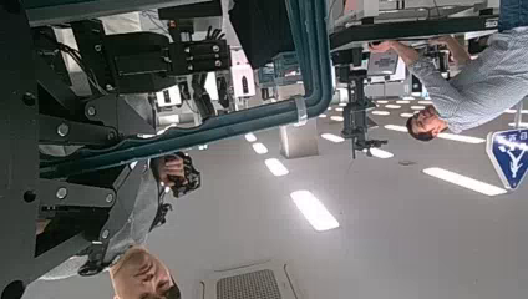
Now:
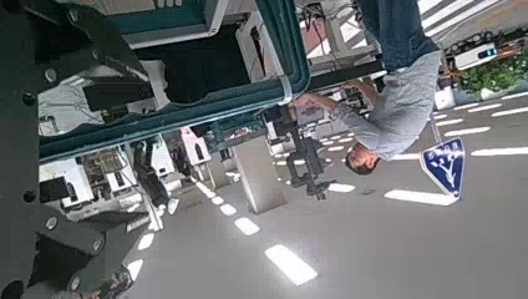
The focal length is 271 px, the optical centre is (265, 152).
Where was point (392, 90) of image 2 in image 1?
[497, 53]
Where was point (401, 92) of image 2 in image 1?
[507, 57]
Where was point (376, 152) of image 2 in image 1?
[447, 120]
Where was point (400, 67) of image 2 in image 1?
[518, 26]
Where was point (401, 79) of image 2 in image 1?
[515, 40]
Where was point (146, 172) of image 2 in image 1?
[202, 91]
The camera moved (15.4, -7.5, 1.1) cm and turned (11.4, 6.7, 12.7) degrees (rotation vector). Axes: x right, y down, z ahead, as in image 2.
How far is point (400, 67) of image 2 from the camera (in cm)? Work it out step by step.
Match in image 1: (518, 26)
Lens distortion: small
With the camera's turn undone = (518, 26) rotated by (-11.4, -6.7, -12.7) degrees = (426, 54)
Shift in x = 426 − 400 = 26 px
Pixels from centre = 426 − 265 = 161 px
Depth = (focal length × move right − pixels from centre × move ahead) / shift = (271 × 15.4 − 161 × 1.1) / 26 = (4173.4 − 177.1) / 26 = 3996.3 / 26 = 153.7 cm
